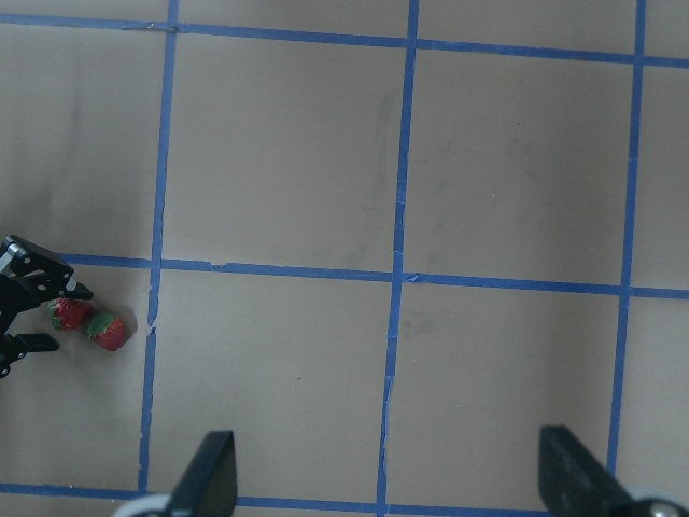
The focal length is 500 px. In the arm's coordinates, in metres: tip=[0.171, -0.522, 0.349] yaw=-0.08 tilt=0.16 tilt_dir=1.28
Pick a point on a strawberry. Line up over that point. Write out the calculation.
Strawberry: pixel (68, 312)
Spot straight below the gripper: (351, 333)
Offset right in the image ≈ -0.272 m
Offset up in the image ≈ 0.028 m
Image right, in the arm's axes = (cos(yaw), sin(yaw)) = (cos(-0.08), sin(-0.08)) = (0.997, -0.080)
Image up, in the arm's axes = (-sin(yaw), cos(yaw)) = (0.080, 0.997)
Move = offset right × image right + offset up × image up = -0.272 × (0.997, -0.080) + 0.028 × (0.080, 0.997) = (-0.269, 0.050) m
Goal = tip + move = (0.171, -0.522) + (-0.269, 0.050) = (-0.098, -0.472) m
Length of the move = √((-0.269)² + 0.050²) = 0.274 m
Lined up before the move (within 0.02 m)? 0.274 ≥ 0.02, so no
